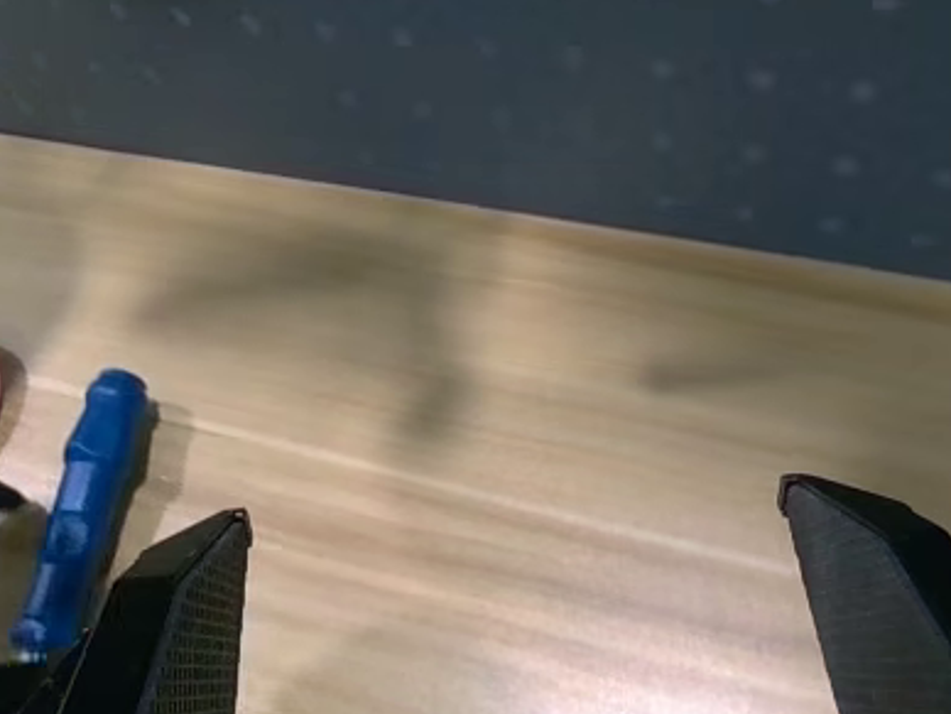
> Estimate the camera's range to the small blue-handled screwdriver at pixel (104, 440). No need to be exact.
25 cm
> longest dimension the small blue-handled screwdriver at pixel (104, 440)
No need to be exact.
8 cm
